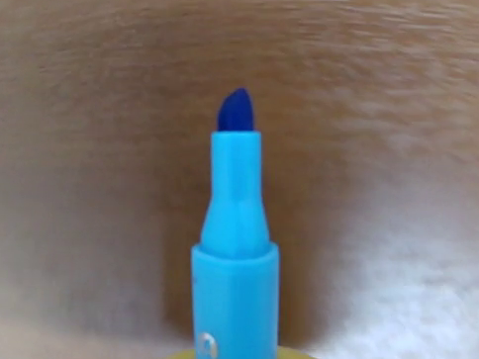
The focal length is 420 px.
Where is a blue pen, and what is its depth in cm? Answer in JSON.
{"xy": [235, 257], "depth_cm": 6.5}
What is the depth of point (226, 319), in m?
0.06
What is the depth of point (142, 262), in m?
0.10
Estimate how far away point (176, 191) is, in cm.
10.2
